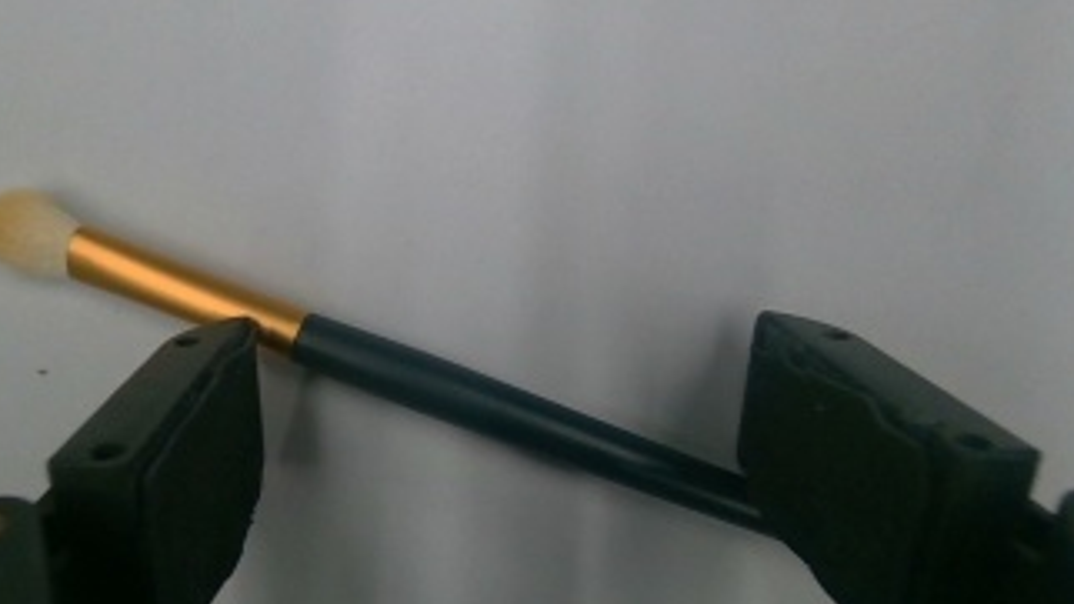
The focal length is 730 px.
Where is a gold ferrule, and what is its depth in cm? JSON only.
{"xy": [115, 265], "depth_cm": 10.5}
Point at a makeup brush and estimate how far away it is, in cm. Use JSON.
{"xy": [41, 241], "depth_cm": 10.6}
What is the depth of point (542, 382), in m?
0.105
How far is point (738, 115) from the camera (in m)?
0.102
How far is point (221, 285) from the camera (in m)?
0.106
